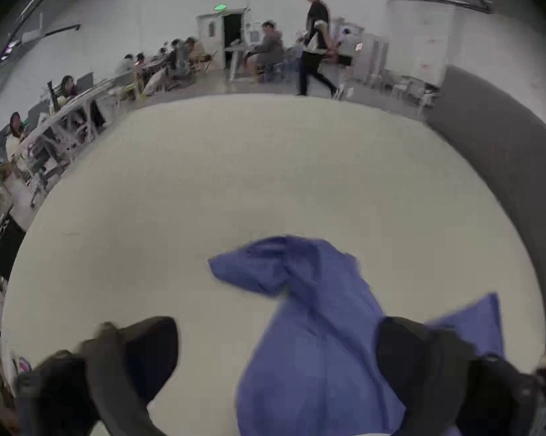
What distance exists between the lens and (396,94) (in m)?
3.992

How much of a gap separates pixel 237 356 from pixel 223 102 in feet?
3.142

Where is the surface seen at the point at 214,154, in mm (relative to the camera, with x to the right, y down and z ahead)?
(-156, -171, 474)

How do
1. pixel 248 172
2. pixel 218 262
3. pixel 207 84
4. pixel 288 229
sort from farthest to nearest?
pixel 207 84 > pixel 248 172 > pixel 288 229 > pixel 218 262

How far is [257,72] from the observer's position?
2.991 metres

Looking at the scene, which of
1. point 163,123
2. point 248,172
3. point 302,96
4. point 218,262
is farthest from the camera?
point 302,96

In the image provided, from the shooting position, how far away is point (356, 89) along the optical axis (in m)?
3.816

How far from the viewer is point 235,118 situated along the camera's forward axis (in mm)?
639

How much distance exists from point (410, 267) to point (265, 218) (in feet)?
0.927

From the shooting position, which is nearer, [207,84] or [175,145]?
[175,145]

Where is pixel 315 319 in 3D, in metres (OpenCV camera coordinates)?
(0.057, 0.135, 0.226)

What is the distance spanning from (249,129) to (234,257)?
46.5 cm

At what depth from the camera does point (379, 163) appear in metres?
0.490

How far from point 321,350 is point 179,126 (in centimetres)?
77.8

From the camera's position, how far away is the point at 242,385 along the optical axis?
16.8 cm

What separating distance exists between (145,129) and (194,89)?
3321 mm

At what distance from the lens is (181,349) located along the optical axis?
0.191m

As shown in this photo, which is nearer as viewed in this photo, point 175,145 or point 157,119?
point 175,145

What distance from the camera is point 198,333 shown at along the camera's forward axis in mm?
207

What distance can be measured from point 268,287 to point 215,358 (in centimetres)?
12.0

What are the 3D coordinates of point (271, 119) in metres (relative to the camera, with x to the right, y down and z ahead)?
(-0.005, -0.361, 0.637)

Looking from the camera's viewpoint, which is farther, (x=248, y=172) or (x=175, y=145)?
(x=175, y=145)

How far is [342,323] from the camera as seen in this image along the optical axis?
0.204 m
